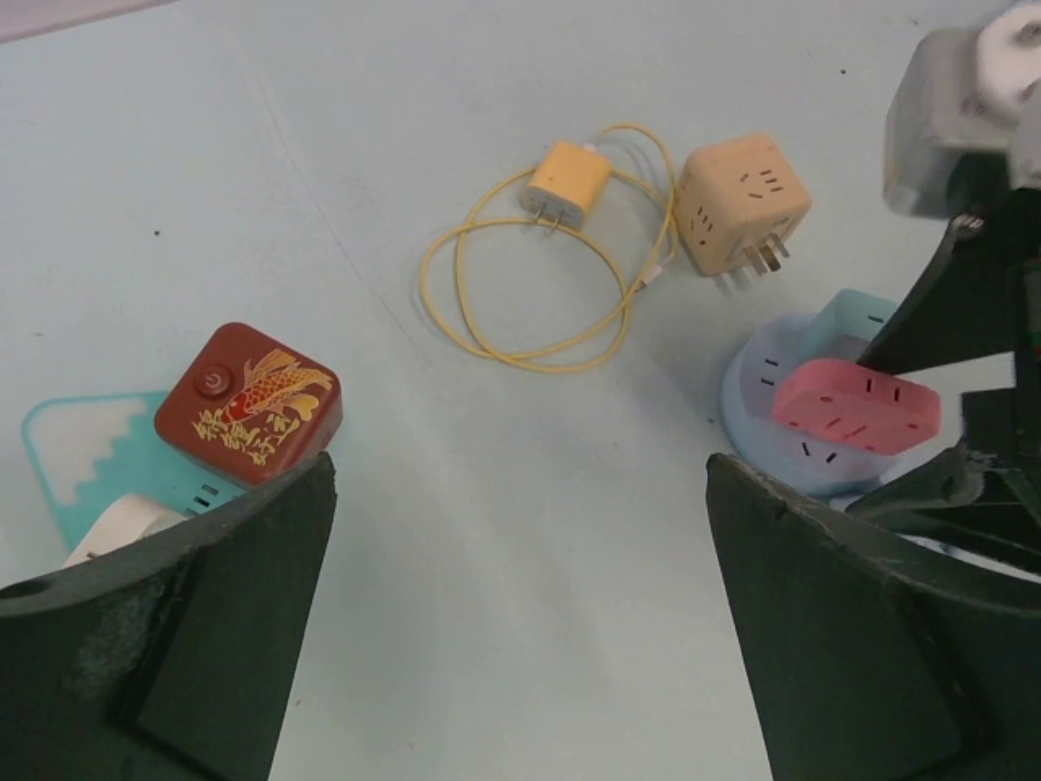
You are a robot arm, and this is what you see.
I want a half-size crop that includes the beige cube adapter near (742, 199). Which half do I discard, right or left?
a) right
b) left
b)
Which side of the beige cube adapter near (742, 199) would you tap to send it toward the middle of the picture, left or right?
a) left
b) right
b)
